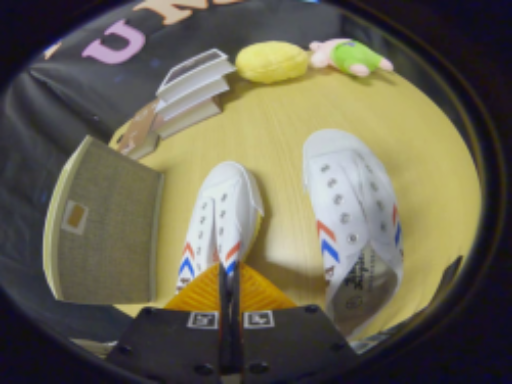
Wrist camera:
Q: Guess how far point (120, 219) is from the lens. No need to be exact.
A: Approximately 194 mm
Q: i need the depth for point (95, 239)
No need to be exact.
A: Approximately 143 mm
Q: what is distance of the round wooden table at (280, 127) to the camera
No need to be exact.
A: Approximately 264 mm
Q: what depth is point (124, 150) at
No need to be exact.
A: Approximately 370 mm
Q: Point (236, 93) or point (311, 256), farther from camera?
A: Point (236, 93)
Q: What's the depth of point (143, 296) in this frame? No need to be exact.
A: Approximately 186 mm
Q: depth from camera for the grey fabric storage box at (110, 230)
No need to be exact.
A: Approximately 171 mm
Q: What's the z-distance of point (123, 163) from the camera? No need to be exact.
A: Approximately 216 mm
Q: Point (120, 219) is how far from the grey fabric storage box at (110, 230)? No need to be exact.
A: Approximately 27 mm
